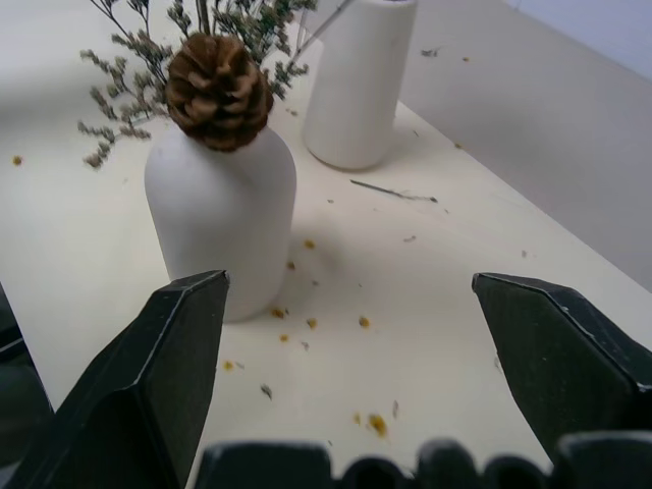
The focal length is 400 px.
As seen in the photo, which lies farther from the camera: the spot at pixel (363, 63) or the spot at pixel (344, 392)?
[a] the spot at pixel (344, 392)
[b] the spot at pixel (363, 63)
b
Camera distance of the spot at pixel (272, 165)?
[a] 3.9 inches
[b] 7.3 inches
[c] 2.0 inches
b
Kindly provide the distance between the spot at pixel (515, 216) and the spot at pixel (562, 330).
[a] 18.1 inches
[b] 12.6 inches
b
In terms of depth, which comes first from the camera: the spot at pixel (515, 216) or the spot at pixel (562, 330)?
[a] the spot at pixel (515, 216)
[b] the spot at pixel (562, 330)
b
